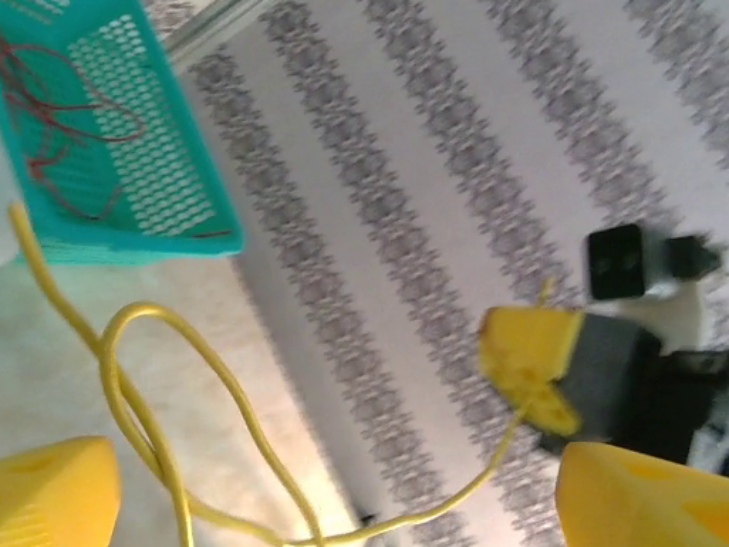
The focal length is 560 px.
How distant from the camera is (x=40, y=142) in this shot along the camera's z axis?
49.9 centimetres

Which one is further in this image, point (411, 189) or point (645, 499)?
point (411, 189)

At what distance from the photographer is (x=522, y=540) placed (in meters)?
0.73

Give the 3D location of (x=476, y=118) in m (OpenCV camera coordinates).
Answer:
(0.143, -0.198, 0.721)

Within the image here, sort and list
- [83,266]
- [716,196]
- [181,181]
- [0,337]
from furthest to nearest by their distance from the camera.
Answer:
[716,196] > [181,181] > [83,266] > [0,337]

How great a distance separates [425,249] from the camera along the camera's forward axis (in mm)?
746

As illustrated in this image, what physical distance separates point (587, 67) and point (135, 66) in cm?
52.5

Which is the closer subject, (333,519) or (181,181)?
(181,181)

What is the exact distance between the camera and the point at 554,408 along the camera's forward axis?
9.78 inches

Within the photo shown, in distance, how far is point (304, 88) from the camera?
781mm

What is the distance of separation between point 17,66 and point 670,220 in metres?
0.72

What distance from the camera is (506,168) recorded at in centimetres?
71.4

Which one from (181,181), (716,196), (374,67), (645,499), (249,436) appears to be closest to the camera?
(645,499)

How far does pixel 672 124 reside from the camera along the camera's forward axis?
2.171 feet

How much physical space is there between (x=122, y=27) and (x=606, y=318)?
0.57 m

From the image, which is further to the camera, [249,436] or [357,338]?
[357,338]

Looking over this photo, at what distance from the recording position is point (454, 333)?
29.15 inches

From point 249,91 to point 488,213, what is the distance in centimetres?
38.5

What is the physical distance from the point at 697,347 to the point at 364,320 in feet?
1.71

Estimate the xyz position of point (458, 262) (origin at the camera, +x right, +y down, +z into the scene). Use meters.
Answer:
(0.121, -0.015, 0.736)

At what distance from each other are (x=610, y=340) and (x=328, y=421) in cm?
58.9

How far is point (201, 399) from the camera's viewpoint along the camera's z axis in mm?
550

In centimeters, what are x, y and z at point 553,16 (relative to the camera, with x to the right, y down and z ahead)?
(23.1, -31.6, 69.0)
